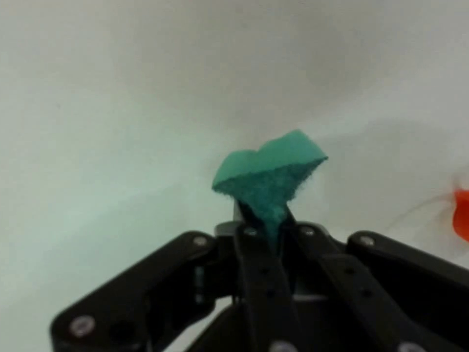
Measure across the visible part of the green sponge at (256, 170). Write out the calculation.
True size ≈ 3.4 cm
Edge pixels: (229, 154), (295, 193)
Size in pixels = sqrt((295 - 229)^2 + (193 - 154)^2) = 77 px
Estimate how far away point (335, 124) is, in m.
0.201
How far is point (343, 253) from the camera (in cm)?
11.1
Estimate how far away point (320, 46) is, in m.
0.184
